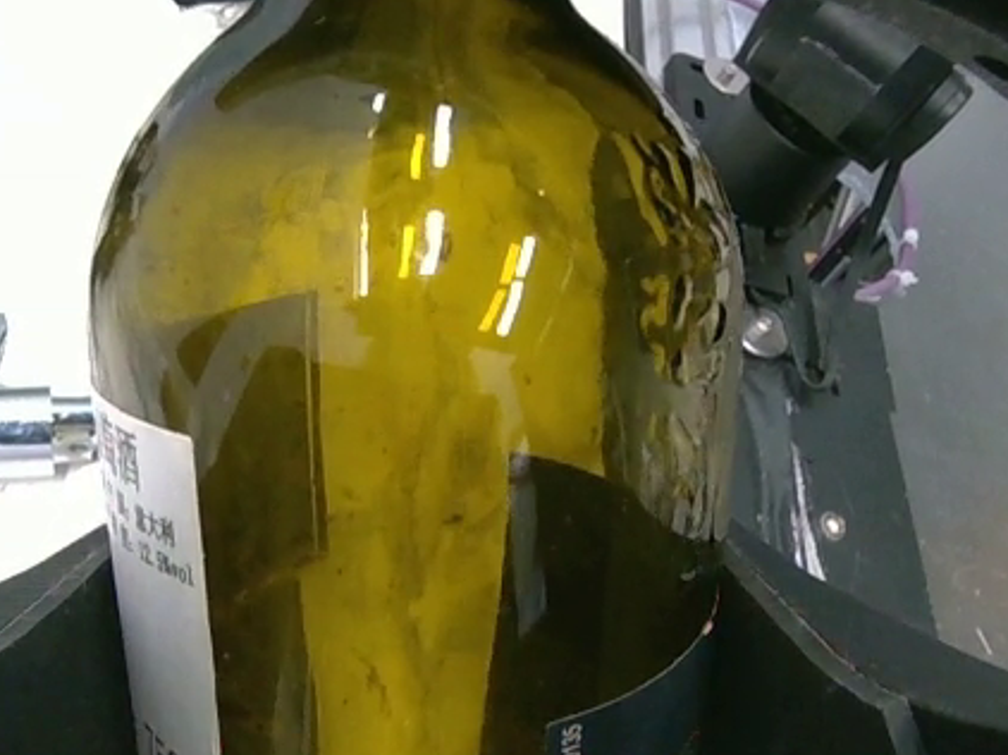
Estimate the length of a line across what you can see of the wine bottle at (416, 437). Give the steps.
Actual size ≈ 6.8 cm
Opposite edges: (99, 437), (732, 437)
Size in the image = 732 - 99 = 633 px
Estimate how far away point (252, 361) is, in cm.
8.2
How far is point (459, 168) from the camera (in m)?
0.083
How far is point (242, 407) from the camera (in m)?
0.083
